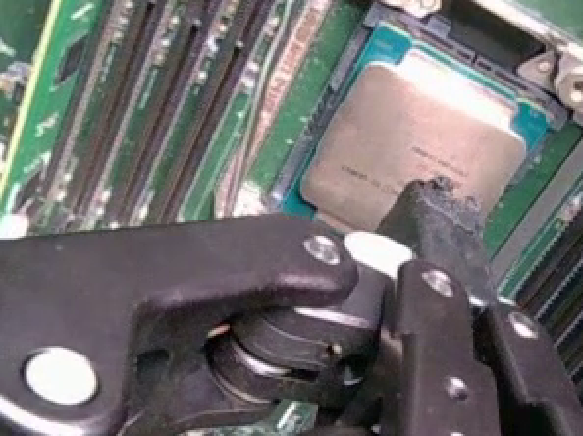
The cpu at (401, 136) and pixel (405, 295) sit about 2.9 in from each other.
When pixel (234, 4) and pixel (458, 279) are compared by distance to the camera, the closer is pixel (458, 279).
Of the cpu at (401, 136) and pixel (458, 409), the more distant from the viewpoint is the cpu at (401, 136).
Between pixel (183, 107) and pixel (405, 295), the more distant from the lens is pixel (183, 107).
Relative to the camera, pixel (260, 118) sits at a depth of 7.3 in.
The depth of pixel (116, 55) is 7.1 in.
